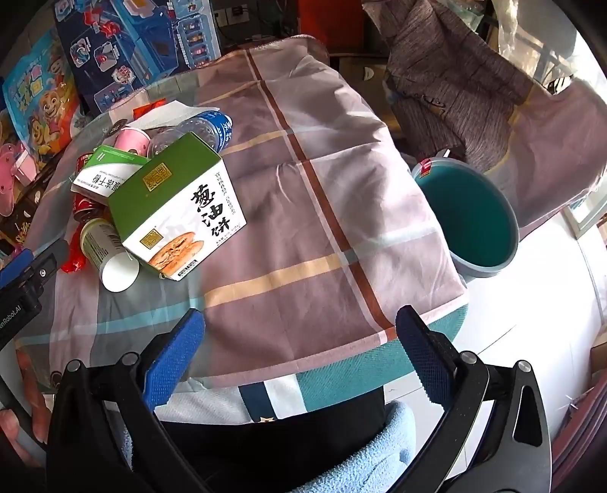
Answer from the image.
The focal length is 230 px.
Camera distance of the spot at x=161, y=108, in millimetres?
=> About 351 millimeters
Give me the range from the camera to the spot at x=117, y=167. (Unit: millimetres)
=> About 211 millimeters
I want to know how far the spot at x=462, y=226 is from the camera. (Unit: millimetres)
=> About 434 millimeters
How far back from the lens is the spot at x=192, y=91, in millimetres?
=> About 432 millimeters
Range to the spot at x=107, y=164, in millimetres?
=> About 204 millimeters
